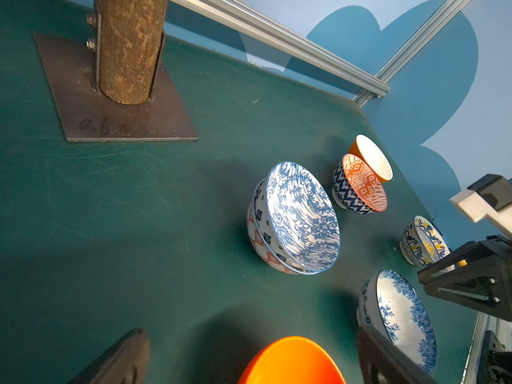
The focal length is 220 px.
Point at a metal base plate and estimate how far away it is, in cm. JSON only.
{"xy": [96, 119], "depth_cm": 22.4}
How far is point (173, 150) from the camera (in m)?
0.259
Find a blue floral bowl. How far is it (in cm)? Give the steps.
Location: (390, 307)
Endpoints: (362, 287), (434, 338)
Span in pixels = sqrt((434 - 362)^2 + (338 - 287)^2) = 88 px
True span ≈ 11.9 cm
Depth = focal length * true span / span in pixels = 220 * 11.9 / 88 = 29.8 cm
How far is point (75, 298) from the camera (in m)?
0.158
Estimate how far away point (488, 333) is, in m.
0.475
